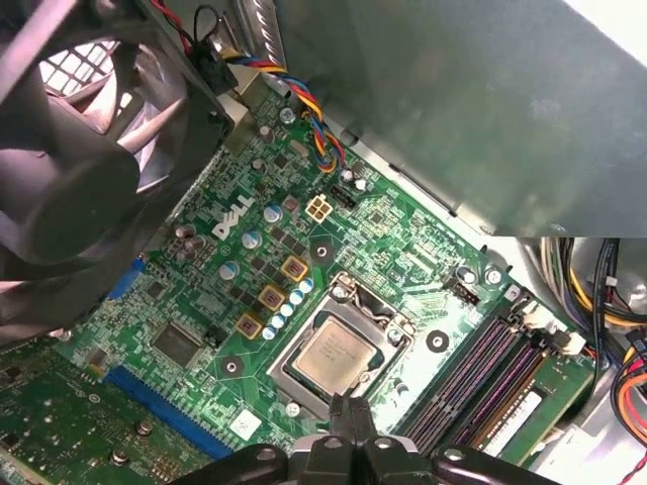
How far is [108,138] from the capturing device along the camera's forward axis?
10.3cm

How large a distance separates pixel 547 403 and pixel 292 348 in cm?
12.0

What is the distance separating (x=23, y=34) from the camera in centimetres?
6.0

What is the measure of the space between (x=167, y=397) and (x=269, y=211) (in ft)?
0.36

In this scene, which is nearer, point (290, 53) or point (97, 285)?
point (97, 285)

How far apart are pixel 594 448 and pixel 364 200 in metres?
0.19

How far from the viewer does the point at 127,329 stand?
20.4 centimetres

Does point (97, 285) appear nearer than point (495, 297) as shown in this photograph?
Yes

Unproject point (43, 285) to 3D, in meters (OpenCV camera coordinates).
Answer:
(-0.088, 0.012, 0.125)

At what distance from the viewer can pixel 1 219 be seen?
8.8cm

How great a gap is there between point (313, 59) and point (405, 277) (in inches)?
4.41

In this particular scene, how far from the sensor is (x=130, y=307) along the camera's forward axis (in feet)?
0.67

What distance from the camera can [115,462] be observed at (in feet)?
0.51

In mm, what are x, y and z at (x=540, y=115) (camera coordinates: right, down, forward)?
(50, -30, 91)

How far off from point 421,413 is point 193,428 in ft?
0.38

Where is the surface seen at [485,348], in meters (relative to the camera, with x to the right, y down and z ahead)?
(0.082, 0.051, 0.202)

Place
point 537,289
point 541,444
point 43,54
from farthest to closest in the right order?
point 537,289 > point 541,444 > point 43,54

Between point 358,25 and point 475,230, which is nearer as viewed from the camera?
point 358,25

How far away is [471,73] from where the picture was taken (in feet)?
0.31

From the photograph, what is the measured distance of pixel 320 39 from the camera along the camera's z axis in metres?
0.14

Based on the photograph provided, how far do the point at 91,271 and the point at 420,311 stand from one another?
0.15m

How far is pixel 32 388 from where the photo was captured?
0.16m

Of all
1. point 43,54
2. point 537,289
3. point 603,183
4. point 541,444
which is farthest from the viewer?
point 537,289
